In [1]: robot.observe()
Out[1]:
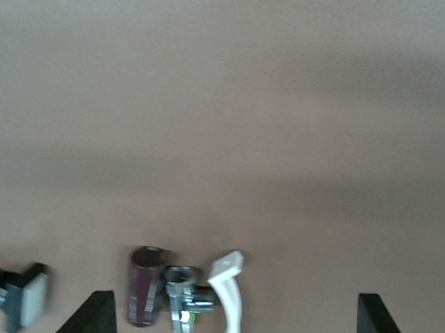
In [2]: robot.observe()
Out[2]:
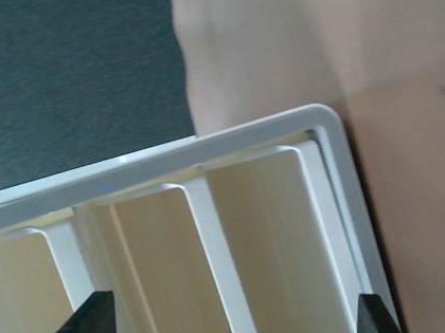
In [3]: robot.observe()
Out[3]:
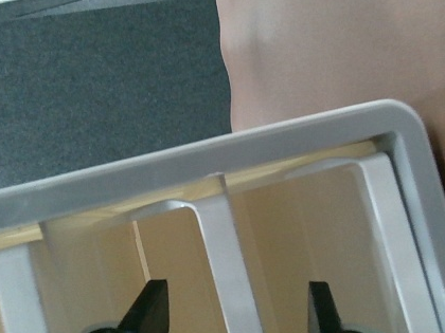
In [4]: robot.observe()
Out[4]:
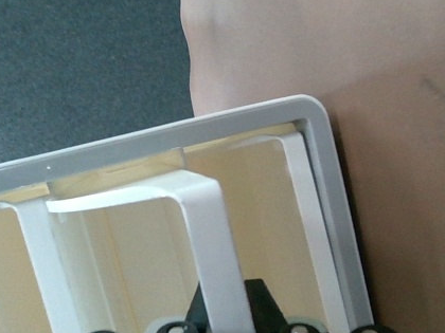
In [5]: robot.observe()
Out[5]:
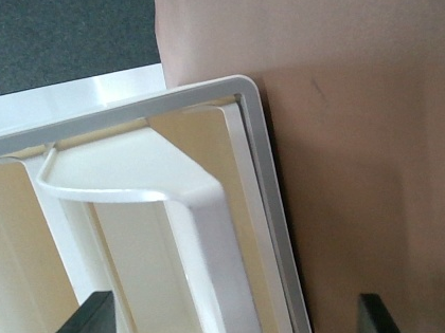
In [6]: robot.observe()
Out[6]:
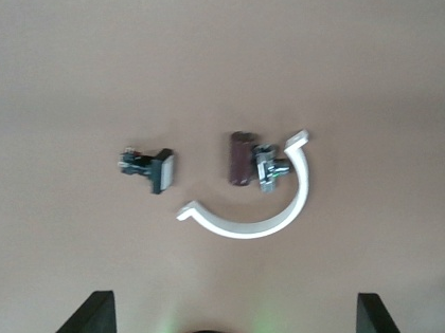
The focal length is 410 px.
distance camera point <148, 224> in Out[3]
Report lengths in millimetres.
Approx. 185 millimeters
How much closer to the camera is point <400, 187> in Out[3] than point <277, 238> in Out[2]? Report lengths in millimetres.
76 millimeters
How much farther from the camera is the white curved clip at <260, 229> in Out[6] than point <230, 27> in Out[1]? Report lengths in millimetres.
255 millimeters
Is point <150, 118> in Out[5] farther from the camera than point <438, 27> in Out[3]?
Yes
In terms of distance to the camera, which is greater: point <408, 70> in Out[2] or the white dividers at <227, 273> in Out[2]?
The white dividers at <227, 273> in Out[2]
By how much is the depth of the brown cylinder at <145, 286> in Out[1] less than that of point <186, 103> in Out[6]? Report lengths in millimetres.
155 millimeters
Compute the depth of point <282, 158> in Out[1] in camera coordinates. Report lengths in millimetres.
Approx. 315 millimeters
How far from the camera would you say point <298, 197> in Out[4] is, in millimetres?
Approx. 227 millimeters
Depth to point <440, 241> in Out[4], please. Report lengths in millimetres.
Approx. 162 millimeters
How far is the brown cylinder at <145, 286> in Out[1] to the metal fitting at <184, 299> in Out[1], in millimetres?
Approx. 36 millimeters
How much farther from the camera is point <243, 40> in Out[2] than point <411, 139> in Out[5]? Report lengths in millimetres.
193 millimeters
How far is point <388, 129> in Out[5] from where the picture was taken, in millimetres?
Approx. 171 millimeters
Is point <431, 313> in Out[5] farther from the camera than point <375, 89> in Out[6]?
No
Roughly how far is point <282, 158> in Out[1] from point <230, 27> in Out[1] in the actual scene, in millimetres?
Approx. 103 millimeters
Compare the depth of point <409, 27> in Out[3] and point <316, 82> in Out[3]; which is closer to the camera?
Point <409, 27> in Out[3]
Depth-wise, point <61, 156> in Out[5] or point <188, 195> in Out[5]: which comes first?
Point <188, 195> in Out[5]
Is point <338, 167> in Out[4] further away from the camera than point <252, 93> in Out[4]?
No
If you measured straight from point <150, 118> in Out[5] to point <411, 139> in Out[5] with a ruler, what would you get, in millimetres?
Approx. 175 millimeters
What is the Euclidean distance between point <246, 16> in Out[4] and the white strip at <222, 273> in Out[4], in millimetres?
Approx. 251 millimeters
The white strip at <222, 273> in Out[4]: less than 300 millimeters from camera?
Yes
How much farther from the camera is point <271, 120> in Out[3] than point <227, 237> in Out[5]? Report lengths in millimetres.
233 millimeters
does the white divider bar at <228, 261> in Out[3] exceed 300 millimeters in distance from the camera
No
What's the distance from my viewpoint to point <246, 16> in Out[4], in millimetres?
Approx. 328 millimeters
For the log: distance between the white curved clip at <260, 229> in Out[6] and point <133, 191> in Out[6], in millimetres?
Approx. 176 millimeters
